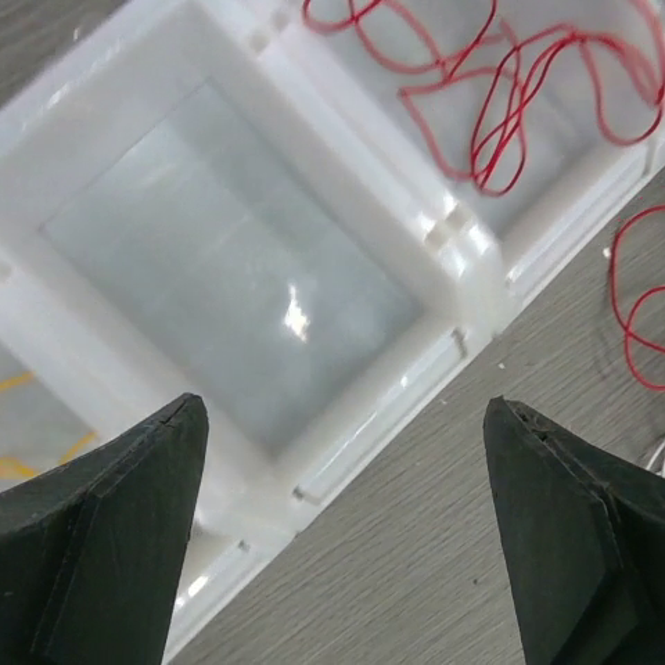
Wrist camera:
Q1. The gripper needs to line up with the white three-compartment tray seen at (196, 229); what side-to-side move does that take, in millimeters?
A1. Looks like 73 millimeters left.

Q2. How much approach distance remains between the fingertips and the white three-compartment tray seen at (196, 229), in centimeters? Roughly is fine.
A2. The white three-compartment tray seen at (196, 229): 13 centimeters.

